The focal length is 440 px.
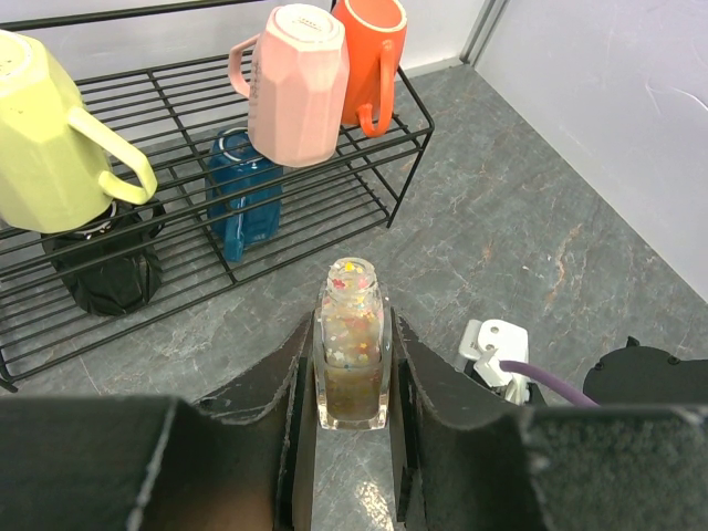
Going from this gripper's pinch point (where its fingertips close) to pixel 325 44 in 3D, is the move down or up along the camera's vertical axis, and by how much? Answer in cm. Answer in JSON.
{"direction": "up", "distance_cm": 18.3}

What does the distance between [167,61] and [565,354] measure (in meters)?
0.597

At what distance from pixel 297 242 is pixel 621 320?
1.449 ft

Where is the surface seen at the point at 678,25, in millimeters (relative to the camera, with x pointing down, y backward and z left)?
(-323, -575, -426)

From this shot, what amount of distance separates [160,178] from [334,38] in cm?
30.4

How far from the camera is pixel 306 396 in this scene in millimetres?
97

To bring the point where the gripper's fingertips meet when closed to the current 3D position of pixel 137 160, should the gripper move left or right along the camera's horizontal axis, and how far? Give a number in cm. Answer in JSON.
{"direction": "left", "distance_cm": 15.0}

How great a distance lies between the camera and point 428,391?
85mm

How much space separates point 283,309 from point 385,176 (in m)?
0.250

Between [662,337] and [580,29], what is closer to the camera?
[662,337]

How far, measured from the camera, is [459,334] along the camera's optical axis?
51.1cm

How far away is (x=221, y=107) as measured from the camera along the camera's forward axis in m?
0.582

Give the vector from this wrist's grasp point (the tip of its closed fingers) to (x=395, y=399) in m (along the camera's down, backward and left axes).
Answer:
(0.018, 0.028, -0.011)

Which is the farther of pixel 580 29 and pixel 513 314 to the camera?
pixel 580 29

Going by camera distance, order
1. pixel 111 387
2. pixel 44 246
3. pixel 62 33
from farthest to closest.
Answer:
pixel 62 33, pixel 111 387, pixel 44 246

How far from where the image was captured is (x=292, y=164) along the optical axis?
15.22 inches

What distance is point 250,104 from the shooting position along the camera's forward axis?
14.56 inches

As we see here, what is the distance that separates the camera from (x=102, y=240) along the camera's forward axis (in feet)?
1.058

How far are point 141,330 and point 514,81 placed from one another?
0.743 meters

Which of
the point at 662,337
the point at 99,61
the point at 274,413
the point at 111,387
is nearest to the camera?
the point at 274,413

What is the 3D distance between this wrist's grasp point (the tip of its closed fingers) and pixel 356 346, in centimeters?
3.7

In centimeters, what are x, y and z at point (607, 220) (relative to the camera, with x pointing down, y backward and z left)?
(-7.3, -67.4, -38.7)

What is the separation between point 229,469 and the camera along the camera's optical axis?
0.051 metres

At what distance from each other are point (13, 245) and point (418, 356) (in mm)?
496

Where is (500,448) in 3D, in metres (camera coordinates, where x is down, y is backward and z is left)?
(0.018, -0.043, -0.014)

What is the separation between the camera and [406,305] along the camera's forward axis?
514 mm

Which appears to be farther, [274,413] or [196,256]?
[196,256]
